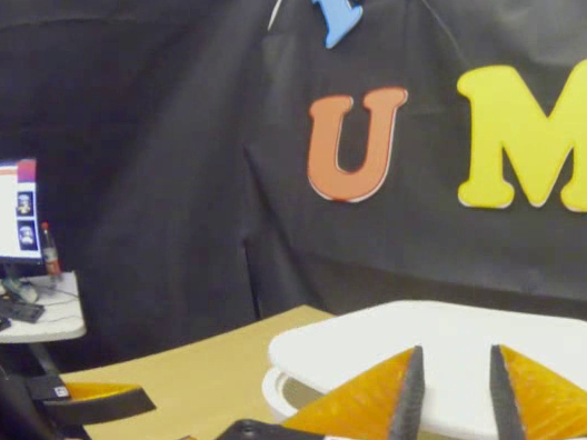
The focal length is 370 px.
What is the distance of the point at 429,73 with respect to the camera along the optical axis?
2.184 ft

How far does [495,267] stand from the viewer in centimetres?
57.2

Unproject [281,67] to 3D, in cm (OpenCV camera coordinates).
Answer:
(-8.4, -56.5, 111.4)

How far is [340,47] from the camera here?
35.35 inches

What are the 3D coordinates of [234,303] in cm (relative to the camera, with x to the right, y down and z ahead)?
(-23.8, 33.1, 125.6)

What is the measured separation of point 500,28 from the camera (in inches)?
20.24

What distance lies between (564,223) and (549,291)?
0.474ft

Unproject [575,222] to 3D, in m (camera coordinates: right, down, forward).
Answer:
(0.449, 0.012, 0.440)

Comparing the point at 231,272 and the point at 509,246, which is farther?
the point at 231,272

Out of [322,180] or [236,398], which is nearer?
[236,398]

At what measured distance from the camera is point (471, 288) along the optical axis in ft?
2.015

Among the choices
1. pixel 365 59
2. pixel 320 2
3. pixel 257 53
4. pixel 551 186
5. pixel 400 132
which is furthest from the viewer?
pixel 257 53

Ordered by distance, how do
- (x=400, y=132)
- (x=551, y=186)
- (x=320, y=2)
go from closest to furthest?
(x=551, y=186)
(x=400, y=132)
(x=320, y=2)

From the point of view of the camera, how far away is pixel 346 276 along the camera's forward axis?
89.4 centimetres

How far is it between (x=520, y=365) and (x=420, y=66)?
0.756 m

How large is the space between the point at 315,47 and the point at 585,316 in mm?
1075

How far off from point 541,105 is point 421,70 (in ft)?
0.986

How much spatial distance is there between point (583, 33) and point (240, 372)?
100.1 centimetres

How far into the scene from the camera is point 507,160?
0.536 metres

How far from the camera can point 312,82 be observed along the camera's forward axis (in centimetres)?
98.8

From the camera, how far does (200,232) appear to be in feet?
3.954

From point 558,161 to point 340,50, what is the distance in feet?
2.288

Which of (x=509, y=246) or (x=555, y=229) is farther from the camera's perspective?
(x=509, y=246)
